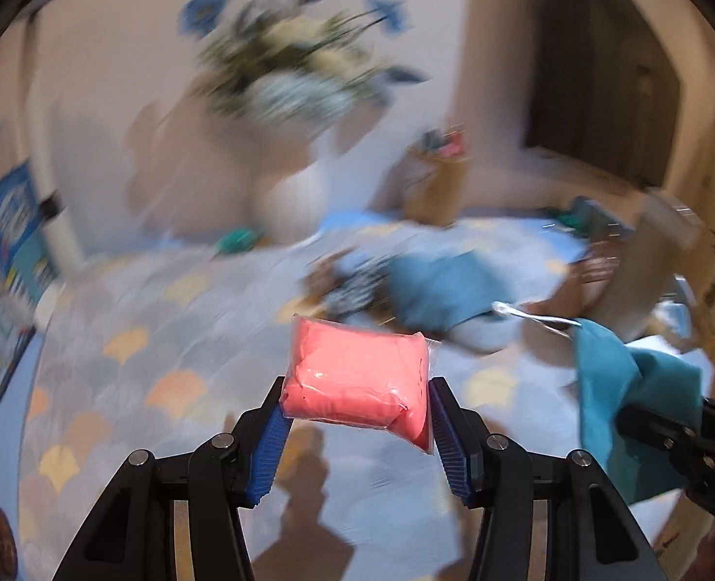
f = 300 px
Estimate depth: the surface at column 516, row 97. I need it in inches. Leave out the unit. 16.6
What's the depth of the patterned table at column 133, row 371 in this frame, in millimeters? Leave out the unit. 208
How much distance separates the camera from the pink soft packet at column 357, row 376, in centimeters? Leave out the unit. 9.3
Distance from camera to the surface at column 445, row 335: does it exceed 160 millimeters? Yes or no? yes
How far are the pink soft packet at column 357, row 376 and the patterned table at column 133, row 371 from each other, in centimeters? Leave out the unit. 23.8
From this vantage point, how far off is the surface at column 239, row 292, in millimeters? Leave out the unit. 301
